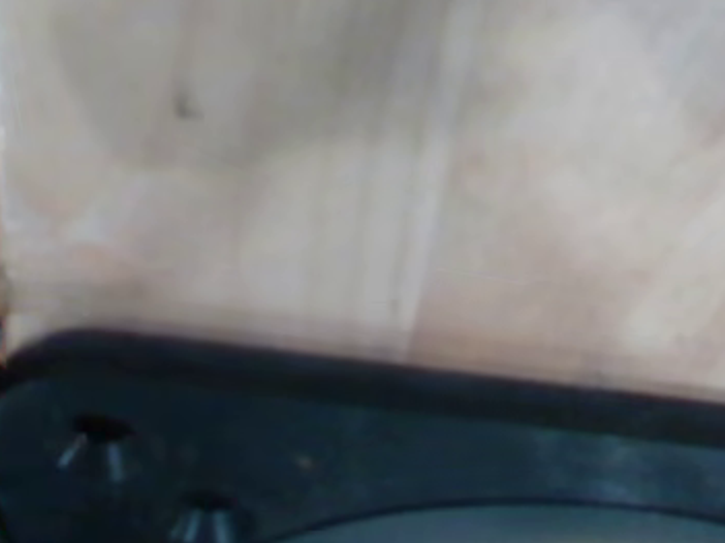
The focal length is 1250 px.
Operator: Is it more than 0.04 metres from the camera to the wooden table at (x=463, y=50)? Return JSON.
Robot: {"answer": true}
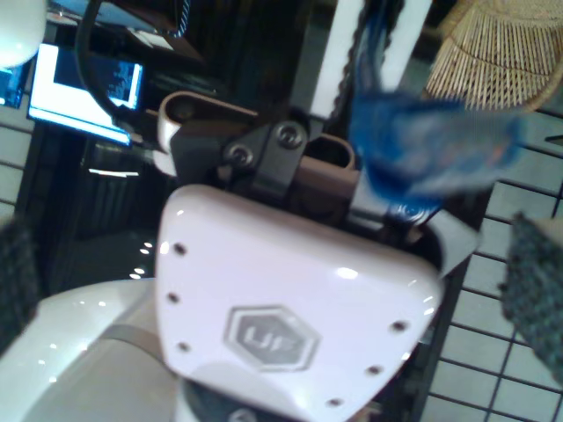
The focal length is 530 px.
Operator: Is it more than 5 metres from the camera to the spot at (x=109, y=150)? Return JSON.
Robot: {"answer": false}
